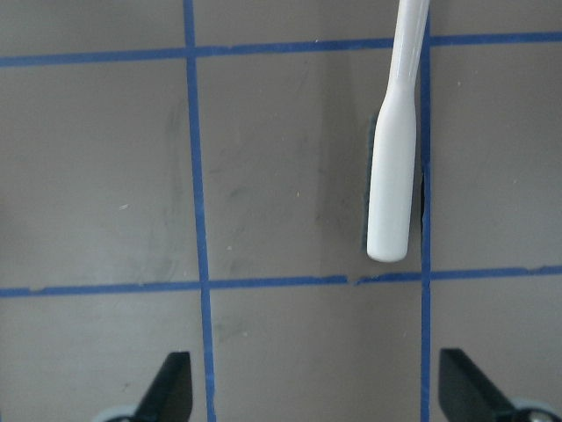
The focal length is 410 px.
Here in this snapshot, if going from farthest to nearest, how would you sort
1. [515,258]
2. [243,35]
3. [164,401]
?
1. [515,258]
2. [243,35]
3. [164,401]

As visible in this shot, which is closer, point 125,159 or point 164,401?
point 164,401

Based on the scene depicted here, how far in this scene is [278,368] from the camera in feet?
1.480

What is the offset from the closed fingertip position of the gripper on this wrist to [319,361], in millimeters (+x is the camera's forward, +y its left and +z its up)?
(290, -29, -107)

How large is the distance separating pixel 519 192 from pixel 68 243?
0.479 m

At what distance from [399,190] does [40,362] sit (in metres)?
0.427

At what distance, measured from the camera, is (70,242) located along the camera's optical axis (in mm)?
434

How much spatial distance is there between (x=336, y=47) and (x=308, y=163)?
118 millimetres

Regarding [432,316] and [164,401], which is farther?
[432,316]

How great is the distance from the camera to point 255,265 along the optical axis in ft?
1.433

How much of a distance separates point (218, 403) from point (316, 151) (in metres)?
0.298

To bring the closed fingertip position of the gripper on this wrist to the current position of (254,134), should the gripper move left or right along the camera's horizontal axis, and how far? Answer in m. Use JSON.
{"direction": "left", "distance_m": 0.041}

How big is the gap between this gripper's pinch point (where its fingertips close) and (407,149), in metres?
0.254

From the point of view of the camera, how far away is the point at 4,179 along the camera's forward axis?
1.399ft

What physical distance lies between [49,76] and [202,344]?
0.322 meters

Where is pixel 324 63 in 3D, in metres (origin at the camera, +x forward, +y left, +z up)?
(0.411, -0.043, 0.150)

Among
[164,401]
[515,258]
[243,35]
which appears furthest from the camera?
[515,258]

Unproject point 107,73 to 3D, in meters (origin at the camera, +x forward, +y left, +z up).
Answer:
(0.413, 0.177, 0.141)

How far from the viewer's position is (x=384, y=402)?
456 mm

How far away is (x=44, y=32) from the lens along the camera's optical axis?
0.409m

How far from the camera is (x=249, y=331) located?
44.6 cm

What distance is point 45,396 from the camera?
1.498ft

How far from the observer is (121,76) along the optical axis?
413 millimetres

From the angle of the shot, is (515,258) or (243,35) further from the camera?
(515,258)

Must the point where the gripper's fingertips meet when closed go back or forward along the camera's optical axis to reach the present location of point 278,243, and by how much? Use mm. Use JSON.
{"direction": "forward", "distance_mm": 273}

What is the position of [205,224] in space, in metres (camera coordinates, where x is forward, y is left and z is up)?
(0.432, 0.081, -0.013)

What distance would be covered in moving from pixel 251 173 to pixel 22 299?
0.286 meters
